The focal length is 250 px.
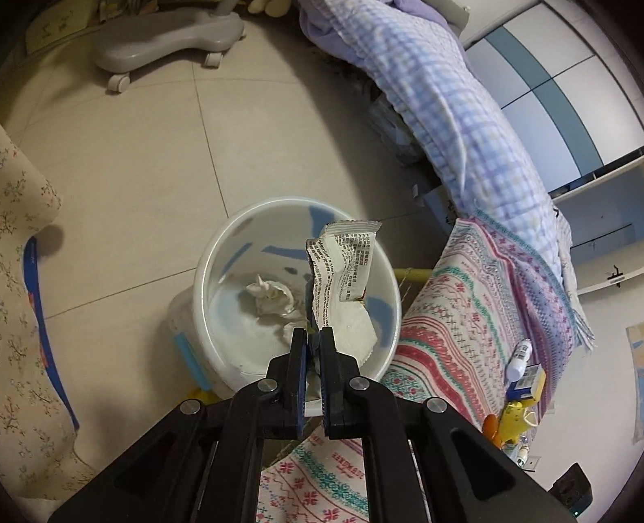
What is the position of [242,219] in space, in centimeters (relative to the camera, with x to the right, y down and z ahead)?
(-6.3, -3.4, 19.1)

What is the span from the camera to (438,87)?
470 millimetres

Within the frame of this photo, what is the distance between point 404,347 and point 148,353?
419 mm

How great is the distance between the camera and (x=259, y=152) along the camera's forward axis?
0.584m

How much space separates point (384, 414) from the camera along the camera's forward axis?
0.196ft

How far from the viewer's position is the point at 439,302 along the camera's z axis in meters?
0.292

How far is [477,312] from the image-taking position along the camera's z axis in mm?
315

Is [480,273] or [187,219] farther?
[187,219]

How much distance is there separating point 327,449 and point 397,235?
0.669m

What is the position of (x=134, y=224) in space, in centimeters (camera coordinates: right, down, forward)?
(-37.0, -7.8, 38.9)

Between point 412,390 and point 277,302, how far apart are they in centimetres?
19.8

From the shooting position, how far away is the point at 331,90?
83.2cm

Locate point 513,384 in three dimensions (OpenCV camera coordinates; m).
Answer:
(0.367, 0.228, 0.326)

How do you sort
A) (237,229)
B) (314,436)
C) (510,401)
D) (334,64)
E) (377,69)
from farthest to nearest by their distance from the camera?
(334,64) → (377,69) → (510,401) → (314,436) → (237,229)

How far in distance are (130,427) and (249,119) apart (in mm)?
787

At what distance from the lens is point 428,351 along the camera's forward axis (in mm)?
246

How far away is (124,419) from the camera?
277 millimetres

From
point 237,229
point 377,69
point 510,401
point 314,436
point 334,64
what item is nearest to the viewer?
point 237,229

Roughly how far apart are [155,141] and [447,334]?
685 mm

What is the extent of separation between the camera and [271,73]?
0.700m

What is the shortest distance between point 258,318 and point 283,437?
297 millimetres

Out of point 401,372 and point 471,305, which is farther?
point 471,305

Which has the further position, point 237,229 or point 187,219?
point 187,219
